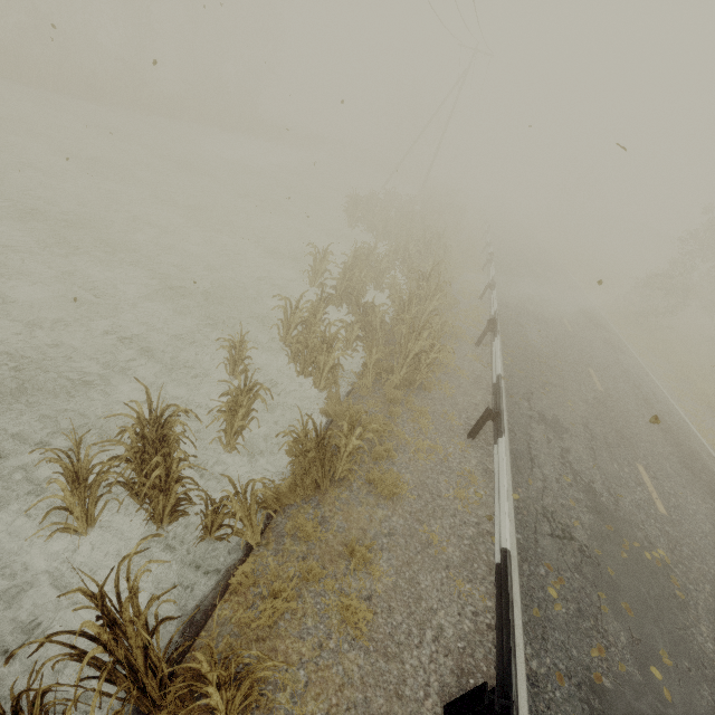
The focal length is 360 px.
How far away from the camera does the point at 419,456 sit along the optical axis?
23.4 feet

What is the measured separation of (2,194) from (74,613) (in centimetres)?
1315

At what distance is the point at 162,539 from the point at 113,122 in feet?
89.7

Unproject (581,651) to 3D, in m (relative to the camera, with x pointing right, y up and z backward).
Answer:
(3.09, -4.06, -4.93)

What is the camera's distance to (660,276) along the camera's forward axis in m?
21.7

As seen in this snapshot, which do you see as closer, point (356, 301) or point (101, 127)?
point (356, 301)

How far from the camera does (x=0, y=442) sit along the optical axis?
5.30 metres

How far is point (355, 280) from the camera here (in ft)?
40.4

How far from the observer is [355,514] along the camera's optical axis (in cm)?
573

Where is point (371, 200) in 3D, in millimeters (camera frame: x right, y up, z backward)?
(878, 9865, -22469)

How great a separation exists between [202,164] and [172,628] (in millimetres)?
23901

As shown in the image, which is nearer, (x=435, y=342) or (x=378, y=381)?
(x=435, y=342)

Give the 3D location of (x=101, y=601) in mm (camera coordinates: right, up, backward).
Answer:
(-2013, -1916, -2807)

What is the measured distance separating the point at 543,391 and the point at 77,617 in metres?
11.2

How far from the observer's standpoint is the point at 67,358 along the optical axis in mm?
6969

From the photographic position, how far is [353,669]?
413 centimetres

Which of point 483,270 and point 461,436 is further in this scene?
point 483,270

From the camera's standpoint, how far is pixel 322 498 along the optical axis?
228 inches

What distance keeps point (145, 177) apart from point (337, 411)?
16421mm

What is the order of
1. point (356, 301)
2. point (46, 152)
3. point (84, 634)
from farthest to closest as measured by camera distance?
point (46, 152), point (356, 301), point (84, 634)

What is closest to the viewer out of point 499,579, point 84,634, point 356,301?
point 84,634

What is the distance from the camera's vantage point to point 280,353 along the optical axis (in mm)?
9398

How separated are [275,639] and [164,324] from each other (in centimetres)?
724
